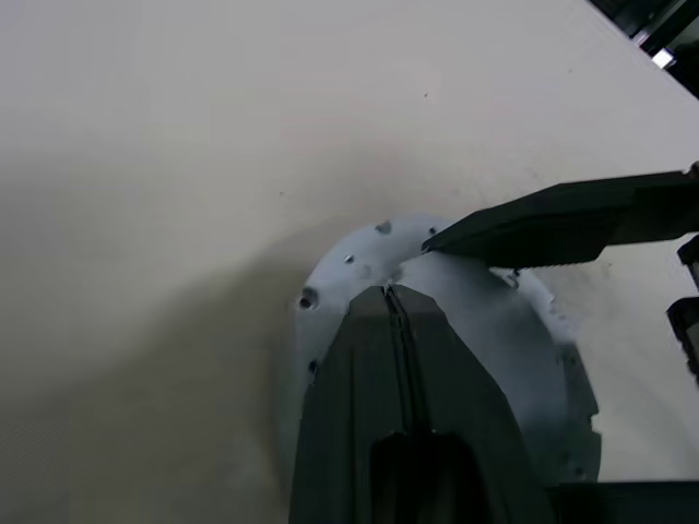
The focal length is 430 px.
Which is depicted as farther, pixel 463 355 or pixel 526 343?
pixel 526 343

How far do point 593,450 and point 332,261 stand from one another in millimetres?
89

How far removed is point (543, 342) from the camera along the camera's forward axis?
0.418 ft

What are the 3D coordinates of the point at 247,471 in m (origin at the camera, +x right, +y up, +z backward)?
(-0.025, -0.051, -0.105)

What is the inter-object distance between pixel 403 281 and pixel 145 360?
71 mm

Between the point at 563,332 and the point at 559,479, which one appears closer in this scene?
the point at 559,479

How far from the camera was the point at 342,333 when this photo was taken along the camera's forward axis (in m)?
0.074

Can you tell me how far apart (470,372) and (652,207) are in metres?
0.088

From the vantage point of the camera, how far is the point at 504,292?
13.2 centimetres

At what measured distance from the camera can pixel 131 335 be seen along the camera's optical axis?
11.0 centimetres

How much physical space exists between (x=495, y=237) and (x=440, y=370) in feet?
0.219

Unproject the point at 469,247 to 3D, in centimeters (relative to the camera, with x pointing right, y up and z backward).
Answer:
(3.5, 0.5, -12.5)

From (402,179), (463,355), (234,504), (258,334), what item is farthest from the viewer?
(402,179)

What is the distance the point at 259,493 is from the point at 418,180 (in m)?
0.133

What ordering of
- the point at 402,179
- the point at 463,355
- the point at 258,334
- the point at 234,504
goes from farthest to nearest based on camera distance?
the point at 402,179
the point at 258,334
the point at 234,504
the point at 463,355

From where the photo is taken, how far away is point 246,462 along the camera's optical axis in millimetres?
106

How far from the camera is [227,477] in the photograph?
0.339ft

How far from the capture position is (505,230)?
119 mm

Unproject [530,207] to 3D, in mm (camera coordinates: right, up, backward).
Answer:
(49, 16, -117)

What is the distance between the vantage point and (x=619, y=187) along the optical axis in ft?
0.375

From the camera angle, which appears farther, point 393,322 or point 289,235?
point 289,235

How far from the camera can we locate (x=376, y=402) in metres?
0.060

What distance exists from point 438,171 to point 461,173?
0.59 inches
